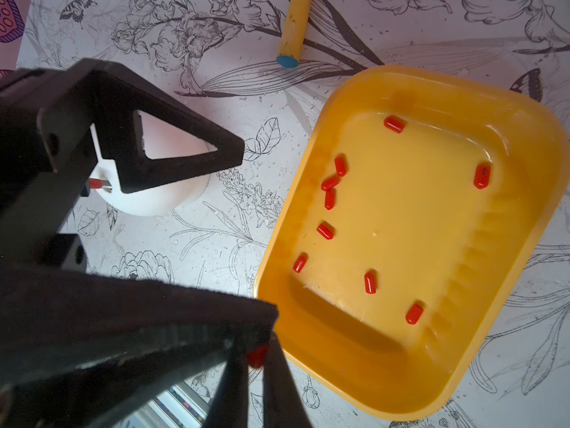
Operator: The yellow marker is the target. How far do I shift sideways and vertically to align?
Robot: Shift it 0.041 m to the right and 0.121 m up.
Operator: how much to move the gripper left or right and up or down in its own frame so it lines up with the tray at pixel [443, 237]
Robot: The sideways and vertical offset from the gripper's axis to the tray at pixel [443, 237] is 0.174 m to the right and 0.047 m down.
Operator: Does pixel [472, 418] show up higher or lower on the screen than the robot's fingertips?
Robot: Pixel [472, 418] is lower in the image.
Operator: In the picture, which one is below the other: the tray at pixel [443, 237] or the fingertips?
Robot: The fingertips appear below the tray at pixel [443, 237] in the picture.
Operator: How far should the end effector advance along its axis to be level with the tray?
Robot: 0.140 m more.
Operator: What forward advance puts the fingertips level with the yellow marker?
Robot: The yellow marker is 0.257 m ahead.
